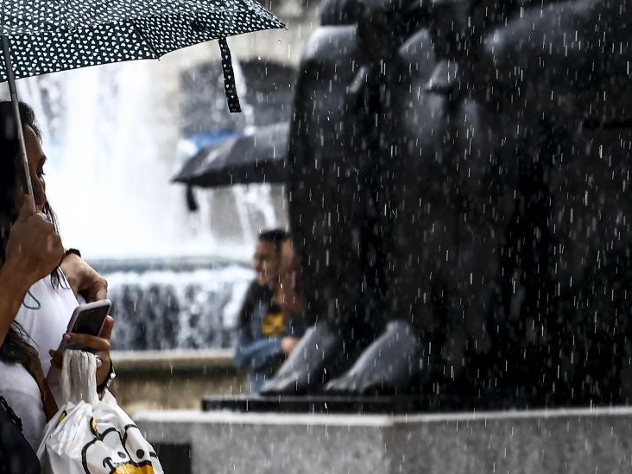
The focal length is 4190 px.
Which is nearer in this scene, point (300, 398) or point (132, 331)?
point (300, 398)

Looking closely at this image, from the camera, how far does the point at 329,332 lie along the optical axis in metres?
11.7

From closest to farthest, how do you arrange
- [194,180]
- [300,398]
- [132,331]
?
[300,398]
[194,180]
[132,331]

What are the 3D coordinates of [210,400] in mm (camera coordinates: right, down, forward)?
(-298, 460, 11859)

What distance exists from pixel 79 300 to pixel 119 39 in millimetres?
729

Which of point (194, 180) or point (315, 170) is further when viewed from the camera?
point (194, 180)

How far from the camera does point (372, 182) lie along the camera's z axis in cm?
1161

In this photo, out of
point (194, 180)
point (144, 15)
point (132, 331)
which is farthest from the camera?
point (132, 331)

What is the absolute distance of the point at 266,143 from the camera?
2050cm

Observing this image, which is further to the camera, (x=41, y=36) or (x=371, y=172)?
(x=371, y=172)

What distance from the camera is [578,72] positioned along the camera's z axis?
36.4 ft

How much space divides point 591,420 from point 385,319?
1157mm

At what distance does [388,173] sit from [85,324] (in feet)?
16.4

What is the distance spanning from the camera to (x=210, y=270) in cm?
3281

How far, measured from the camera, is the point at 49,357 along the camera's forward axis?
6.66 m

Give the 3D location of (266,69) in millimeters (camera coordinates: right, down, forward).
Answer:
(-695, -2344, 58699)

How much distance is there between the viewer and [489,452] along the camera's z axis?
1047 cm

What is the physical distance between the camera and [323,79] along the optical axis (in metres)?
11.9

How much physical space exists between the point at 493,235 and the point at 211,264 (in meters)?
21.9

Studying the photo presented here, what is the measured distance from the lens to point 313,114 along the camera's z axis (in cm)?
1181

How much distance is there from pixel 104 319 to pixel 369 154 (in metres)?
5.07

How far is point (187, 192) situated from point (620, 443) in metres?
10.1

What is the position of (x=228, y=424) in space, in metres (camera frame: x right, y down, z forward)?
(-0.23, 0.49, 10.93)
